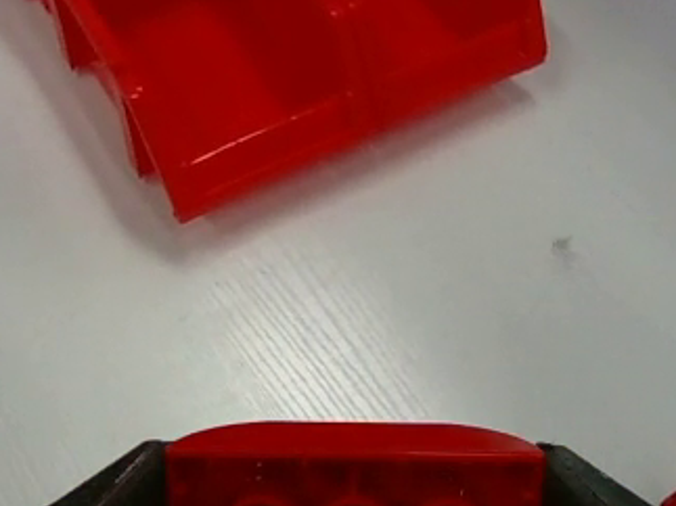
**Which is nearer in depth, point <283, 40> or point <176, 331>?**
Point <176, 331>.

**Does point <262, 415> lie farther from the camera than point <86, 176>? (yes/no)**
No.

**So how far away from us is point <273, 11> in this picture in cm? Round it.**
47 cm.

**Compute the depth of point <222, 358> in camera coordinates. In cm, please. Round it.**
40 cm.

